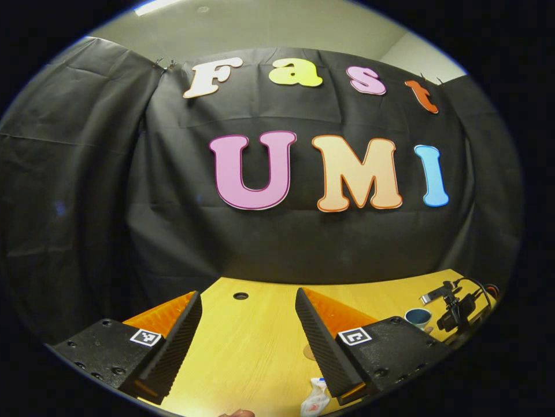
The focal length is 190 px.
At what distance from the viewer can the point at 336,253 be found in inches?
27.09

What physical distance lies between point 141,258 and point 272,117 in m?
0.917

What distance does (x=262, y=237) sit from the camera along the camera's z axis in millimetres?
698

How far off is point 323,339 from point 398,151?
0.819 m

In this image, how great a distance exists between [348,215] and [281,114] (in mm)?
506

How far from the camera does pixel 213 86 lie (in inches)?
24.51

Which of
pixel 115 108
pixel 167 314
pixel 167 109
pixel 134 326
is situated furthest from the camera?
pixel 167 109

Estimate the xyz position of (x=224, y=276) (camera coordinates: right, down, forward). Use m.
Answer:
(-0.230, 0.344, 0.746)

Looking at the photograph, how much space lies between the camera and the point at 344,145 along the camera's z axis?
2.091ft

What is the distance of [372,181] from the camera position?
64.6 cm

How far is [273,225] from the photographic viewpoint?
68.8 cm

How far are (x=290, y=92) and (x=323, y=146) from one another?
29.2cm

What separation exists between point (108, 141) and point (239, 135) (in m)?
0.563

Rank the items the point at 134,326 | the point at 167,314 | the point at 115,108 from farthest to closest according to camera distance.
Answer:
the point at 115,108, the point at 167,314, the point at 134,326

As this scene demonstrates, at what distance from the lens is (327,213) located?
67.2cm

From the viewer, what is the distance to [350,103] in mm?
617

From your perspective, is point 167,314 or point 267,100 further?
point 267,100

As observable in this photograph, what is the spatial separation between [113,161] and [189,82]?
1.823 feet

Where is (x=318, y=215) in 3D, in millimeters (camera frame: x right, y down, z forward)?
(152, 30, 674)

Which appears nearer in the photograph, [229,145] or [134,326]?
[134,326]

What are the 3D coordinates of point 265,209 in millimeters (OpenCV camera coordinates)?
(-43, 4, 679)

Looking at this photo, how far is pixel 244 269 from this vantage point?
73.0 centimetres

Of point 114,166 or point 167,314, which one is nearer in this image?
point 167,314
